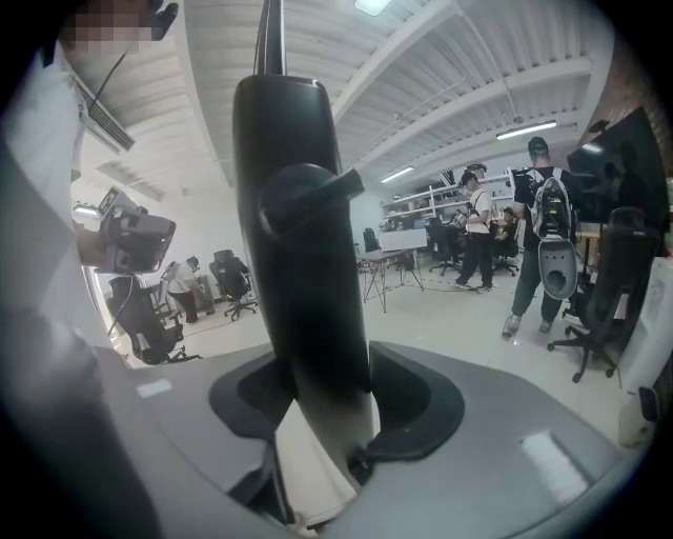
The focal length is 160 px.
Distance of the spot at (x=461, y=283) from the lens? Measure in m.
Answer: 2.18
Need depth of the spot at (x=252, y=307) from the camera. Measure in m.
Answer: 2.82
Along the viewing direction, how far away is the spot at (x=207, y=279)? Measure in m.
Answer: 3.07
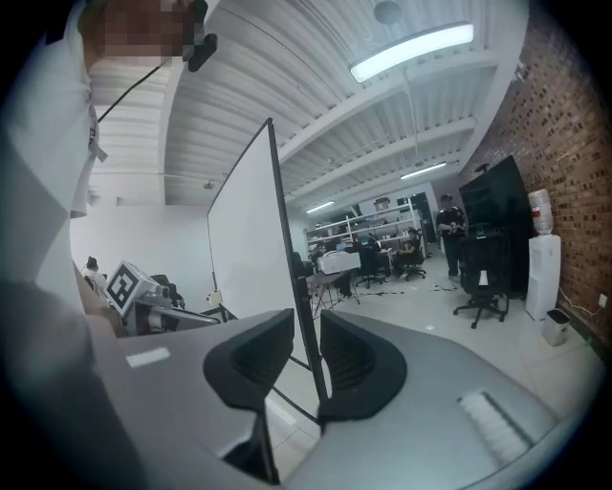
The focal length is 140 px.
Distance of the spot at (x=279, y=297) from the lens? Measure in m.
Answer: 0.45
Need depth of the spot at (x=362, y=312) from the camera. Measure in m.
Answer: 2.10
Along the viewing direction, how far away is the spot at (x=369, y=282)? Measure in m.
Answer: 3.27
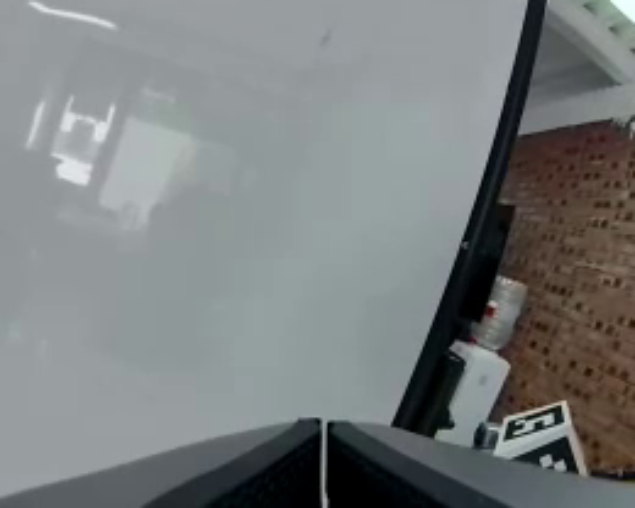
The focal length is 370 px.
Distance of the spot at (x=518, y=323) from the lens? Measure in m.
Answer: 2.11
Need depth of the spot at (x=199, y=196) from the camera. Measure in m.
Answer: 0.30
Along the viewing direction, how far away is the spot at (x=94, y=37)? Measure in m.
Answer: 0.26
